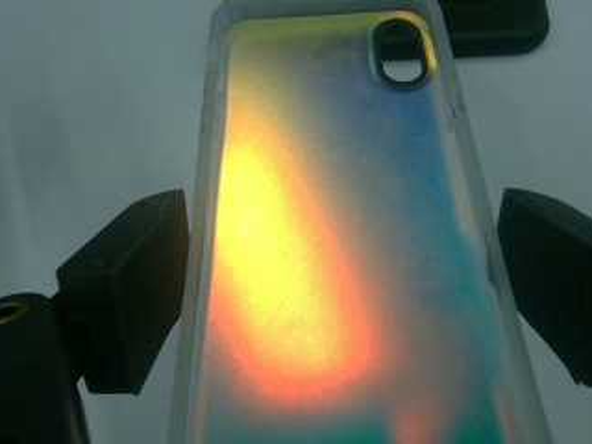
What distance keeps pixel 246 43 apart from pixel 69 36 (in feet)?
0.682

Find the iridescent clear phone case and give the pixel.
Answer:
(343, 250)

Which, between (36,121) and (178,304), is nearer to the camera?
(178,304)

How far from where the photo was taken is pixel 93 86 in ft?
0.765

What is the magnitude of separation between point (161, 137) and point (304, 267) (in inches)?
5.70

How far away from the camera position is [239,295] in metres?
0.084

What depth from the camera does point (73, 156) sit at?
0.210 meters

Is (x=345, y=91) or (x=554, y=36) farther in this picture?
(x=554, y=36)

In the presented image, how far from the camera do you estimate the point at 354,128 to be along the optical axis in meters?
0.098

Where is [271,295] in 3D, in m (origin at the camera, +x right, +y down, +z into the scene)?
(-0.005, 0.015, 0.084)

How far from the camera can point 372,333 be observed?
0.261 feet

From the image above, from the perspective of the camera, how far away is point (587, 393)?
0.115m

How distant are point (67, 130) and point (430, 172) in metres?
0.204

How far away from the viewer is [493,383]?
7.5 centimetres

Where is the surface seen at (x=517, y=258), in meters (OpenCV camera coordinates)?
(0.051, 0.008, 0.090)

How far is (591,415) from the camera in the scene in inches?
4.43

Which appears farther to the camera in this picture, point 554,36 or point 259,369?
point 554,36

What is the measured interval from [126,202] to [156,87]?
72 millimetres
